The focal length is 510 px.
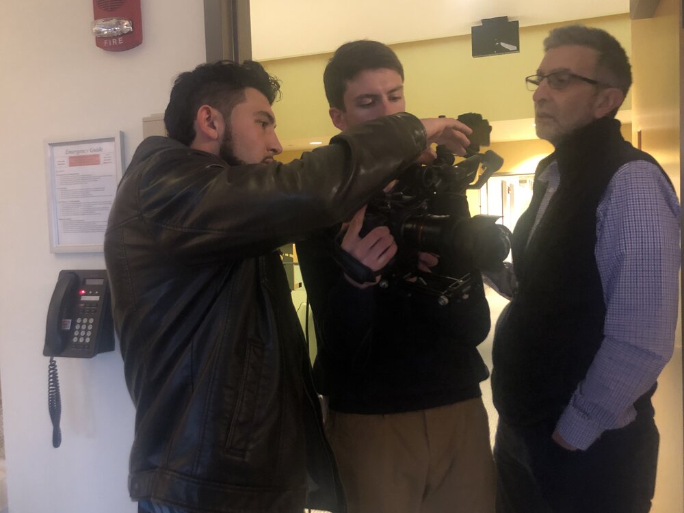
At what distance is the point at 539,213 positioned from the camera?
125cm

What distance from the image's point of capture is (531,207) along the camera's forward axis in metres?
1.28

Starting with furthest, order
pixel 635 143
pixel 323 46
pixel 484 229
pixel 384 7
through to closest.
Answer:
pixel 323 46 > pixel 384 7 > pixel 635 143 > pixel 484 229

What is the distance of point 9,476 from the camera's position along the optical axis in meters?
1.44

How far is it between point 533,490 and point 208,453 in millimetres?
818

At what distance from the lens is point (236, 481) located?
2.48 ft

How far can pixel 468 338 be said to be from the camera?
98cm

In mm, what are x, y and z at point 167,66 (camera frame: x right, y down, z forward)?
(-425, -462, 1229)

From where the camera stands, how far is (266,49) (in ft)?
13.4

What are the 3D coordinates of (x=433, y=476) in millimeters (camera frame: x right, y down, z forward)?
(176, 423, 973)

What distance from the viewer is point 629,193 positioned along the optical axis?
0.99m

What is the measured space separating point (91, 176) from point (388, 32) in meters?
3.11

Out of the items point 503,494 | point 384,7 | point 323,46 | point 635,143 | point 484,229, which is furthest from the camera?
point 323,46

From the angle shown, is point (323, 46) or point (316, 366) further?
point (323, 46)

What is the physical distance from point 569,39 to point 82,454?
1.64 metres

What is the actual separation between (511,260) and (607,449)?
514mm

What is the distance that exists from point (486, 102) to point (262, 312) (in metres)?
3.61

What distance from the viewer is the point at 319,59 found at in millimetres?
4332

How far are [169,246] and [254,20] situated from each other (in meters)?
3.24

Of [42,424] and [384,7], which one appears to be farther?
[384,7]

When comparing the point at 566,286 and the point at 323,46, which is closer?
the point at 566,286

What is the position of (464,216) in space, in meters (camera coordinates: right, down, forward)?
(0.20, -0.06, 0.82)

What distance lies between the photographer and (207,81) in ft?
2.98
